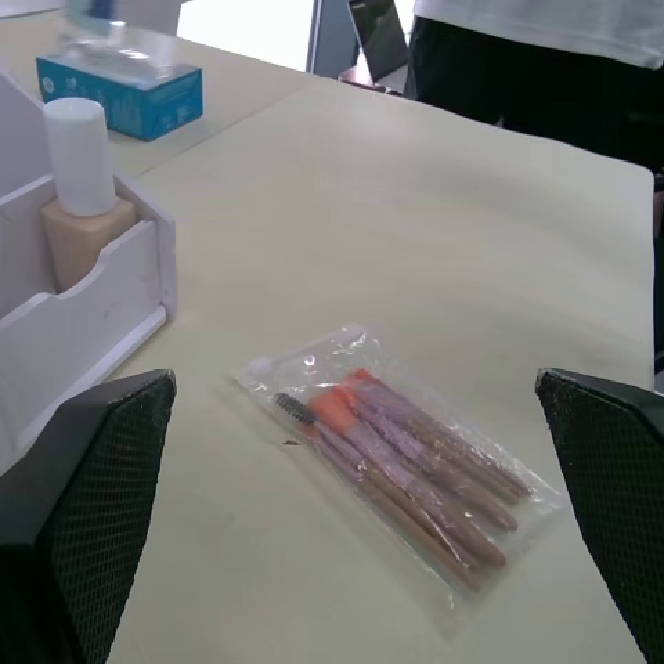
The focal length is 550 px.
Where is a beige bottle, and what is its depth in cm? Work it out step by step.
Pixel: (85, 217)
Endpoints: (63, 98), (97, 255)
Span in the image = sqrt((97 - 63)^2 + (255 - 98)^2) = 161 px
Actual span ≈ 6.6 cm
Distance from the camera = focal length * actual span / span in the image = 550 * 6.6 / 161 = 22.5 cm
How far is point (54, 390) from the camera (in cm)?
22.8
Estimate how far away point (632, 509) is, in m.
0.072
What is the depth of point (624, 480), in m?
0.075
